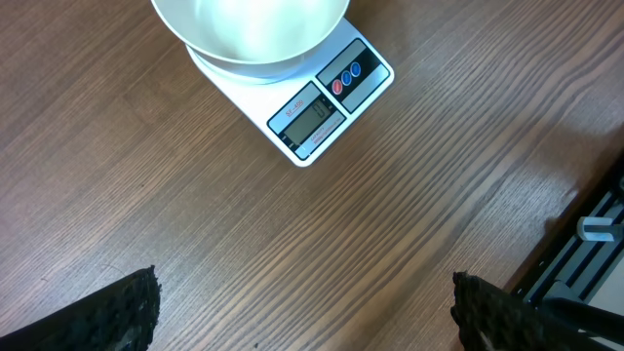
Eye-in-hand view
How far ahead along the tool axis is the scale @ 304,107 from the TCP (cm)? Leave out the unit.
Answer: 25.6
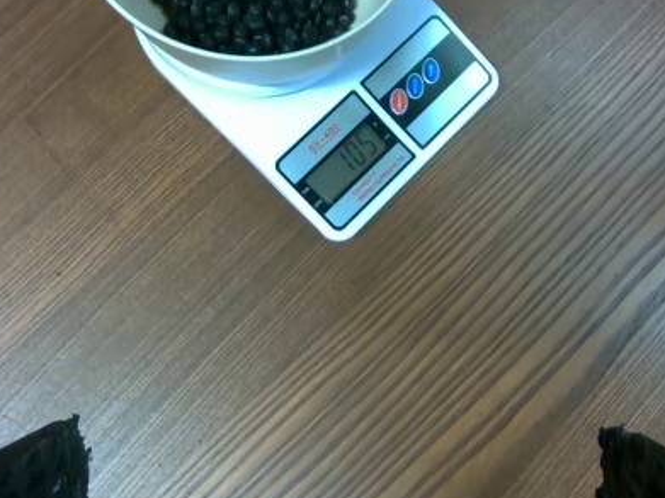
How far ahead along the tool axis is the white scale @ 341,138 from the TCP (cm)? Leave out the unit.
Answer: 25.5
